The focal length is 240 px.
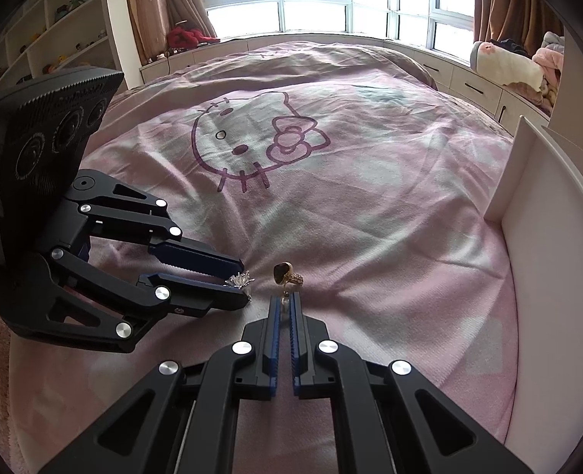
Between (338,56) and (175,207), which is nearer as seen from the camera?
(175,207)

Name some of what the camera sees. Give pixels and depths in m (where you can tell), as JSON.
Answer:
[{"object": "white open box", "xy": [535, 215]}, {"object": "small pearl drop", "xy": [284, 303]}, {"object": "gold heart earring", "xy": [286, 273], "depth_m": 0.131}]

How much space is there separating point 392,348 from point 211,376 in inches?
3.41

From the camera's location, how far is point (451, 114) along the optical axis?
25.9 centimetres

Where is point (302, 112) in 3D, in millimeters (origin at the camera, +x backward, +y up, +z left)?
(-234, 138, -12)

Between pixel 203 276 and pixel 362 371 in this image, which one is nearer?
pixel 362 371

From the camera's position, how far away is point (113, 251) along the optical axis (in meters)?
0.141

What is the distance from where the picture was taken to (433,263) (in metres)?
0.129

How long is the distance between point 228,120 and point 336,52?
1.069 feet

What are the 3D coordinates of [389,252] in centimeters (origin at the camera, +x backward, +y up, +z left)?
(-13.7, -0.9, -6.1)

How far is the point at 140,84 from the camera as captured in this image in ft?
3.223

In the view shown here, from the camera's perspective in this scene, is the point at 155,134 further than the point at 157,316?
Yes

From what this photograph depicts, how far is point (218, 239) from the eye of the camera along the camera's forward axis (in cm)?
15.3

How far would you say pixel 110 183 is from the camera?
126 millimetres

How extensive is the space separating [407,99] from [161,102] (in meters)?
0.356

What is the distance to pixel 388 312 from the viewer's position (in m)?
0.114

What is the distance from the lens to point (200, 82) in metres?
0.292
